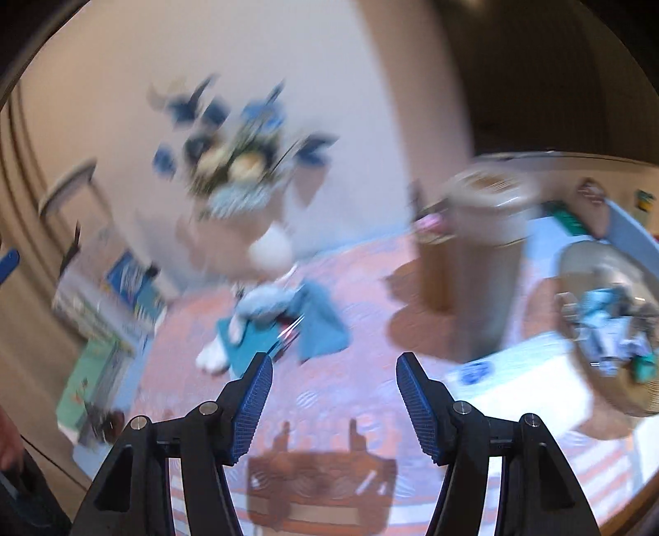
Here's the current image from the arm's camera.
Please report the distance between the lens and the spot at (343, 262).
About 460mm.

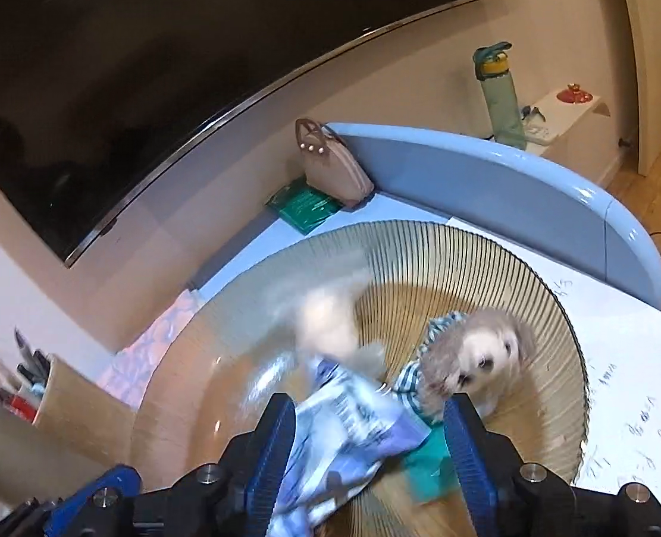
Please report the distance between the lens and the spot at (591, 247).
About 217mm.

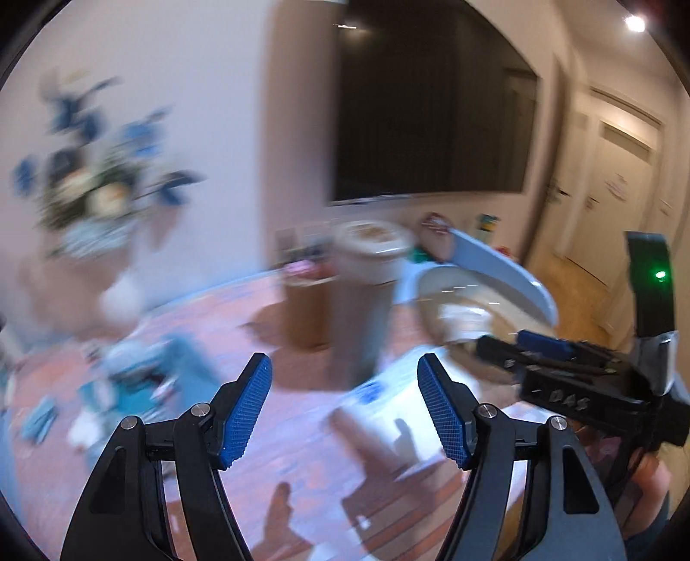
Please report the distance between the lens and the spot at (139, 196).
About 289mm.

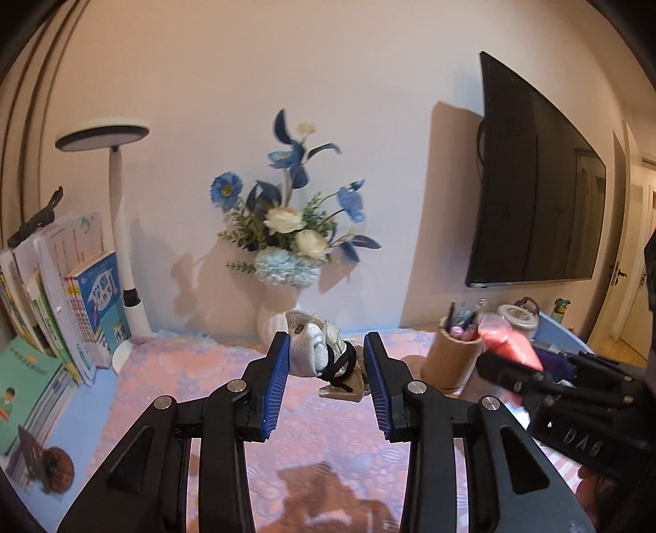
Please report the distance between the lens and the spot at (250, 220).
About 416mm.

